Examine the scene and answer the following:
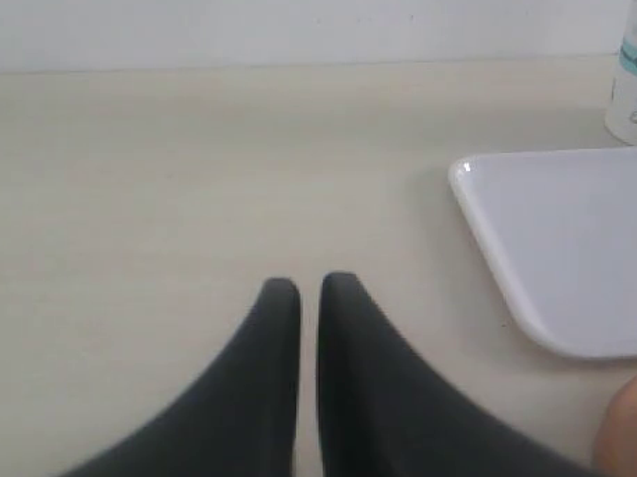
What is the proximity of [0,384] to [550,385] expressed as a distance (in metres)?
0.275

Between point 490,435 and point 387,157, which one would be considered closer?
point 490,435

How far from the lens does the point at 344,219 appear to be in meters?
0.465

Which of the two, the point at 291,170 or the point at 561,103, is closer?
the point at 291,170

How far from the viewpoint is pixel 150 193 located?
0.489 metres

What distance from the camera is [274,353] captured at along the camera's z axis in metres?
0.089

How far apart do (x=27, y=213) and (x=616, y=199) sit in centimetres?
40.5

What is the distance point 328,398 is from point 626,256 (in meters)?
0.374

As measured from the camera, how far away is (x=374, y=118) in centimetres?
58.1

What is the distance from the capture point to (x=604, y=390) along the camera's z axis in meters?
0.351

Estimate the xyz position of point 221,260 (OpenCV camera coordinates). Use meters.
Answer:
(-0.061, 0.014, 0.430)

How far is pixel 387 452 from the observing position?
2.61 inches

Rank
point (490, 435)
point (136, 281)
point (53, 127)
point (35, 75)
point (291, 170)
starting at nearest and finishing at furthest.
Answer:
point (490, 435), point (136, 281), point (291, 170), point (53, 127), point (35, 75)

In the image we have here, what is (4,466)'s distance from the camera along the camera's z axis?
31.8 centimetres

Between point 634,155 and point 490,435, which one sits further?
point 634,155

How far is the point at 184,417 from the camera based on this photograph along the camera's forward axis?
0.073 metres

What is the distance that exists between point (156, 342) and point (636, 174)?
14.03 inches

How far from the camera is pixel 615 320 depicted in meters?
0.388

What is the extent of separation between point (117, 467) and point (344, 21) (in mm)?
627

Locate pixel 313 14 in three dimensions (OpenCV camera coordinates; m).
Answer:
(-0.005, -0.214, 0.639)

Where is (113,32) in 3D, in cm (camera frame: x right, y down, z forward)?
(-19.5, -19.6, 63.6)

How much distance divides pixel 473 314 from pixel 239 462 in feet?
1.125

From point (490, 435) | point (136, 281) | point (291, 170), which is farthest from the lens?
point (291, 170)
